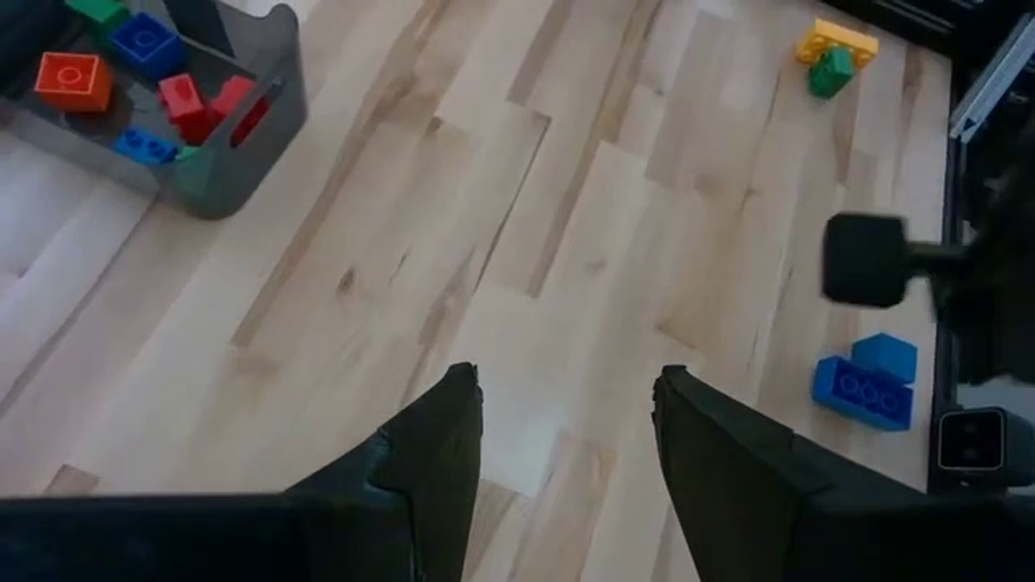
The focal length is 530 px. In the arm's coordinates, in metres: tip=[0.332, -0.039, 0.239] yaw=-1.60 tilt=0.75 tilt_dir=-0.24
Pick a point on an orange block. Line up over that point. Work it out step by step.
Orange block: at (73, 81)
Where the gripper would land: (465, 467)
Gap right in the picture ≈ -0.274 m
Gap up in the picture ≈ 0.239 m
Picture right, in the arm's axes = (cos(yaw), sin(yaw)) = (cos(-1.60), sin(-1.60)) = (-0.029, -1.000)
Picture up, in the arm's axes = (-sin(yaw), cos(yaw)) = (1.000, -0.029)
Move = gap right × picture right + gap up × picture up = -0.274 × (-0.029, -1.000) + 0.239 × (1.000, -0.029) = (0.247, 0.267) m
Target = tip + move = (0.332, -0.039) + (0.247, 0.267) = (0.579, 0.228) m
Distance to move = √(0.247² + 0.267²) = 0.364 m
Already lined up (within 0.02 m)? 0.364 ≥ 0.02, so no
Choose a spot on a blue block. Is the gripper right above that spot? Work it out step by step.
Blue block: at (857, 390)
Where the gripper would land: (465, 467)
Gap right in the picture ≈ 0.280 m
Gap up in the picture ≈ 0.053 m
Picture right, in the arm's axes = (cos(yaw), sin(yaw)) = (cos(-1.60), sin(-1.60)) = (-0.029, -1.000)
Picture up, in the arm's axes = (-sin(yaw), cos(yaw)) = (1.000, -0.029)
Move = gap right × picture right + gap up × picture up = 0.280 × (-0.029, -1.000) + 0.053 × (1.000, -0.029) = (0.045, -0.282) m
Target = tip + move = (0.332, -0.039) + (0.045, -0.282) = (0.377, -0.321) m
Distance to move = √(0.045² + (-0.282)²) = 0.286 m
Lined up (within 0.02 m)? 0.286 ≥ 0.02, so no
